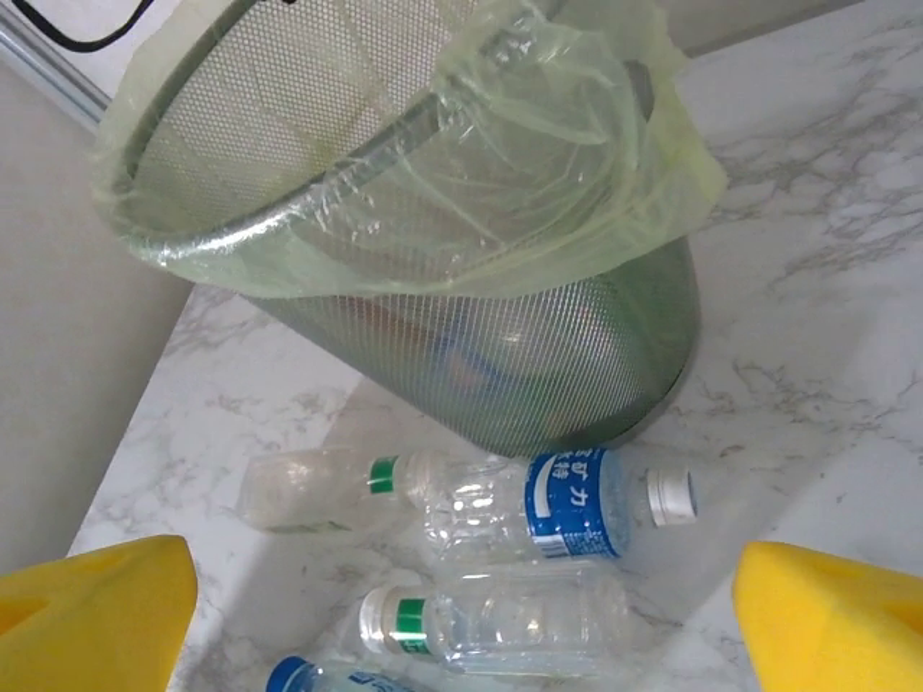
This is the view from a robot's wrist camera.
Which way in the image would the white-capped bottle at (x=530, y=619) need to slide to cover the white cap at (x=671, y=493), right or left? right
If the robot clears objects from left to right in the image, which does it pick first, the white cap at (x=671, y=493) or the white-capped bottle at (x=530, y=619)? the white-capped bottle
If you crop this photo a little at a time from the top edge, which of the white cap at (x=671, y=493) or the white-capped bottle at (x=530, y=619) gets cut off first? the white cap
